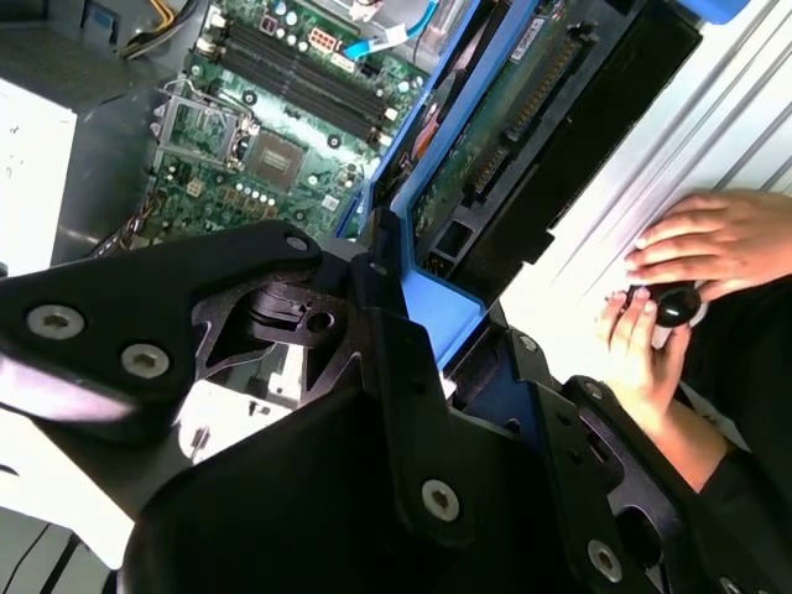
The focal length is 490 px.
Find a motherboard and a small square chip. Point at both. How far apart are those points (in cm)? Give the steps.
Motherboard: pixel (274, 129), depth: about 40.2 cm
Small square chip: pixel (276, 157), depth: about 41.3 cm
Gap across the image: about 2.1 cm
Depth gap = 41.3 - 40.2 = 1.1 cm
Straight-line distance = sqrt(gap across the image^2 + depth gap^2) = sqrt(2.1^2 + 1.1^2) = 2.4 cm
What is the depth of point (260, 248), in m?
0.100
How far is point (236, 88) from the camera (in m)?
0.386
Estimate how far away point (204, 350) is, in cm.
9.3
